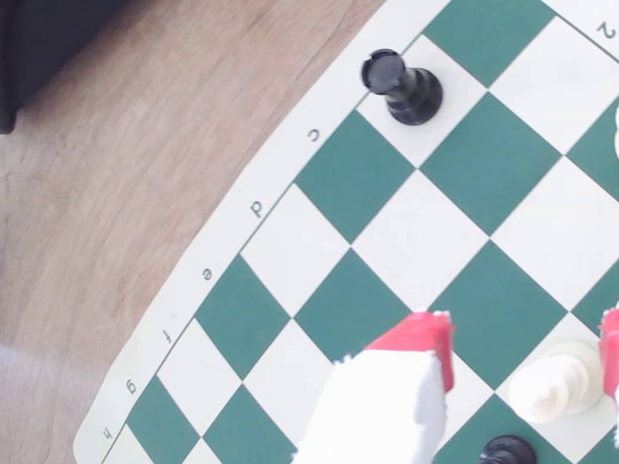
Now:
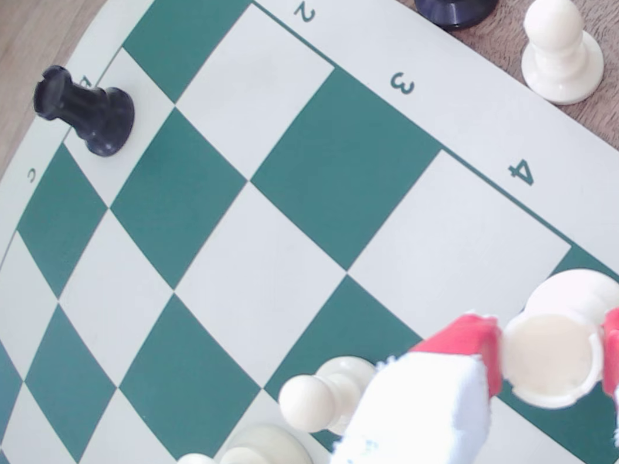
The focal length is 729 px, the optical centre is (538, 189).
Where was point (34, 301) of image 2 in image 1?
[318, 245]
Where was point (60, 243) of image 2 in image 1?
[354, 196]
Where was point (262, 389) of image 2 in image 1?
[569, 312]
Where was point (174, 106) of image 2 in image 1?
[487, 90]
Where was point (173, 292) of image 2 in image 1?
[488, 238]
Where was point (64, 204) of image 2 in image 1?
[360, 163]
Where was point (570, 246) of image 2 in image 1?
out of view
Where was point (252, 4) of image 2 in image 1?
[557, 16]
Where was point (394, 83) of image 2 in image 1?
out of view
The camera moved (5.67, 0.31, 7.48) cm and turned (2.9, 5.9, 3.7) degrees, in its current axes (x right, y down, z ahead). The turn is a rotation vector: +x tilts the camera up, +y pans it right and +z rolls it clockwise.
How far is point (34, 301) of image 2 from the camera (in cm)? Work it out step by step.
In image 1: (318, 245)
Lens distortion: too large to triangulate
Depth ~ 17.4 cm
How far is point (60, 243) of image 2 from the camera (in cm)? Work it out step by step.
In image 1: (354, 196)
Lens distortion: too large to triangulate
Depth ~ 17.6 cm
